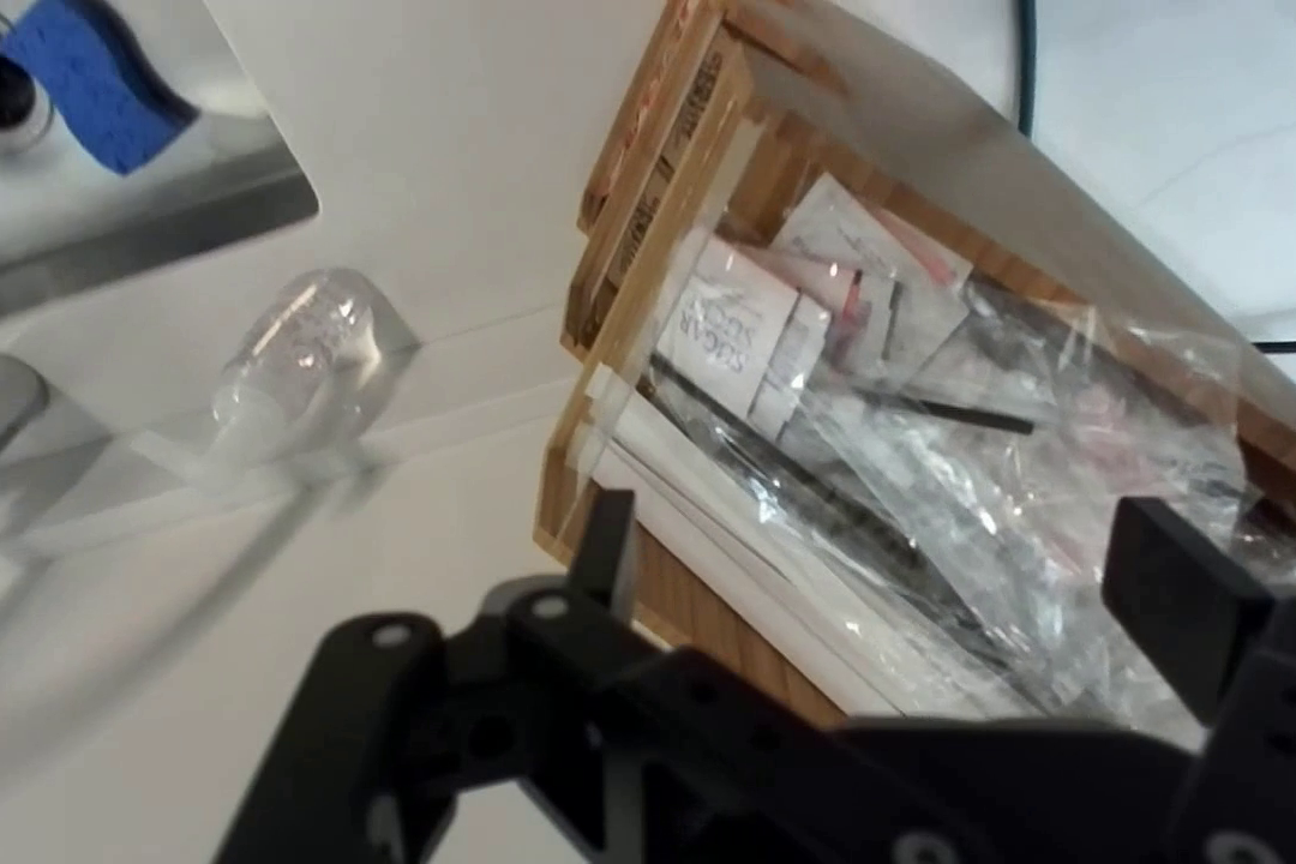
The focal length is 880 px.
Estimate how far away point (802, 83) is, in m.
0.268
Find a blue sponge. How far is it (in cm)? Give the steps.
Location: (66, 43)
Endpoints: (58, 112), (135, 44)
Span in the image = sqrt((135 - 58)^2 + (112 - 44)^2) = 103 px
Real span: about 7.7 cm
Depth = focal length * real span / span in the image = 880 * 7.7 / 103 = 65.8 cm
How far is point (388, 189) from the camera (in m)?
0.560
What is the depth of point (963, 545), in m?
0.250
